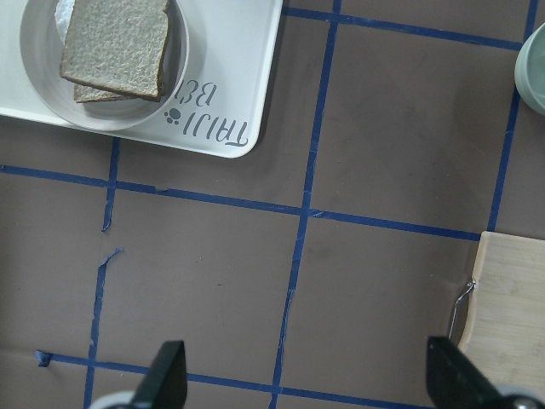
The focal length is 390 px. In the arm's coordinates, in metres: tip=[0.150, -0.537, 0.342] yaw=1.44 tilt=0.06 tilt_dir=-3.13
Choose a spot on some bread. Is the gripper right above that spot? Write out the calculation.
Bread: at (116, 37)
Going straight down, the gripper lands at: (287, 240)
Gap right in the picture ≈ -0.187 m
Gap up in the picture ≈ 0.235 m
Picture right, in the arm's axes = (cos(yaw), sin(yaw)) = (cos(1.44), sin(1.44)) = (0.130, 0.991)
Picture up, in the arm's axes = (-sin(yaw), cos(yaw)) = (-0.991, 0.130)
Move = gap right × picture right + gap up × picture up = -0.187 × (0.130, 0.991) + 0.235 × (-0.991, 0.130) = (-0.257, -0.155) m
Target = tip + move = (0.150, -0.537) + (-0.257, -0.155) = (-0.107, -0.692) m
Distance to move = √((-0.257)² + (-0.155)²) = 0.300 m
Lined up (within 0.02 m)? 0.300 ≥ 0.02, so no
